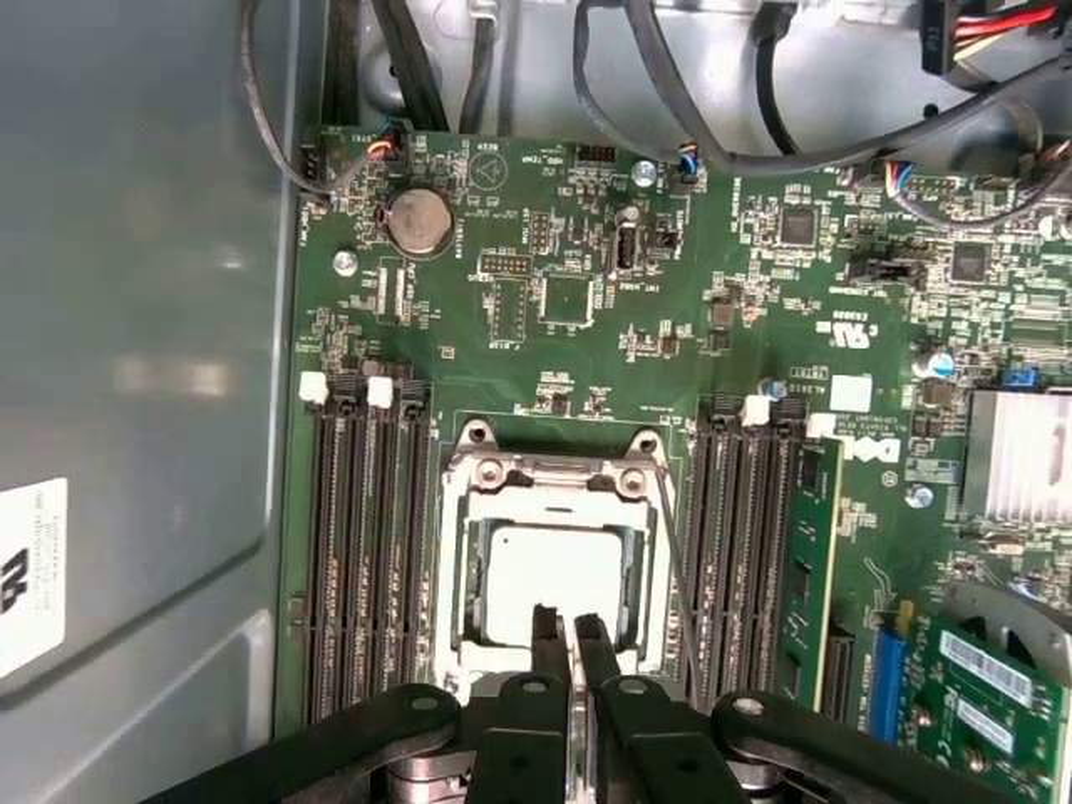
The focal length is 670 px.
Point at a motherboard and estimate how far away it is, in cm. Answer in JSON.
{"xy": [754, 414], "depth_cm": 20.5}
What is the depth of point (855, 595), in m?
0.228
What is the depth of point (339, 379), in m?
0.203
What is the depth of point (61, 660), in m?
0.120
